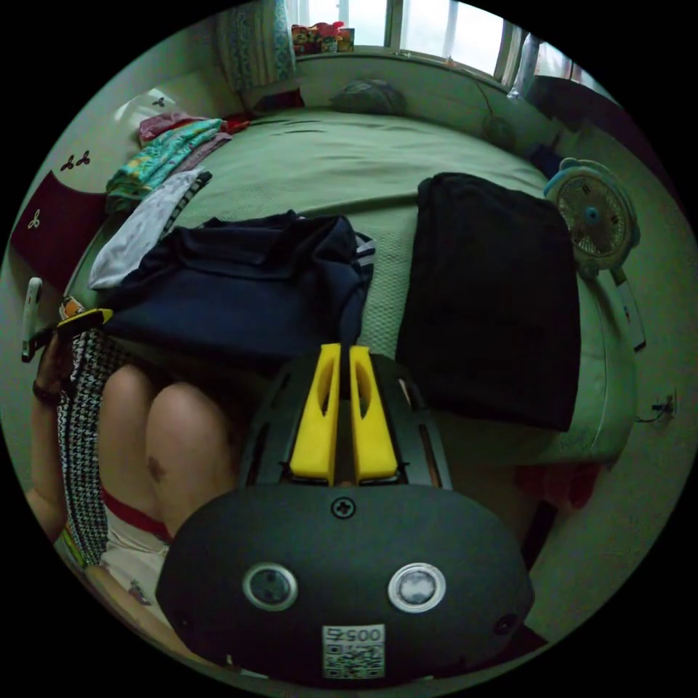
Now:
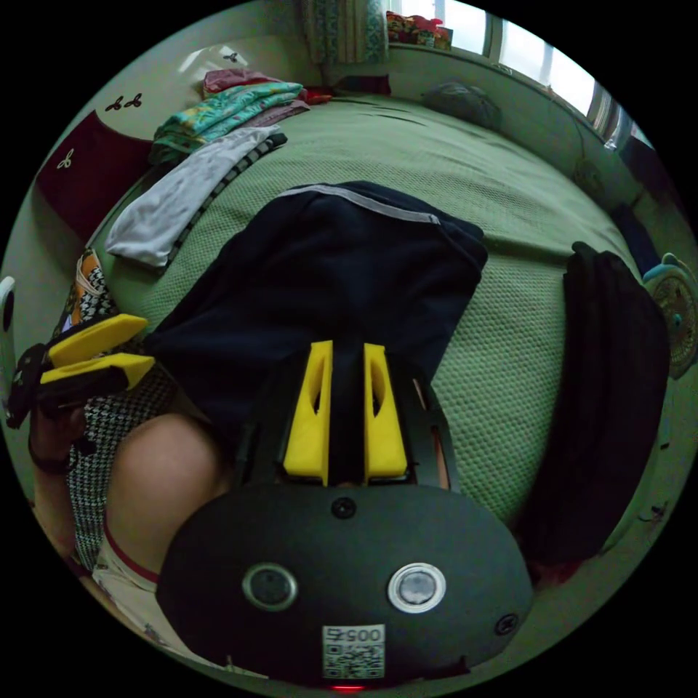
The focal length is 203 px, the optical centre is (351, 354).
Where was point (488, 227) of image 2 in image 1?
[350, 198]
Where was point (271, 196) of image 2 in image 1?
[204, 223]
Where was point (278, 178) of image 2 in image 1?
[208, 208]
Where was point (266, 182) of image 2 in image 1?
[200, 212]
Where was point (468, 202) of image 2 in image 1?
[338, 185]
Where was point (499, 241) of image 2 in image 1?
[354, 203]
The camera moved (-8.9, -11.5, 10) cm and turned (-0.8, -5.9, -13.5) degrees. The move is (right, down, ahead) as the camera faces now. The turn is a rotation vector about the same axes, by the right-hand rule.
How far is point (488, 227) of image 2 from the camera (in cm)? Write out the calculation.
In image 1: (350, 198)
Lens distortion: too large to triangulate
Depth by eye ≈ 21.2 cm
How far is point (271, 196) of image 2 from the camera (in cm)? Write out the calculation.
In image 1: (204, 223)
Lens distortion: too large to triangulate
Depth by eye ≈ 23.3 cm
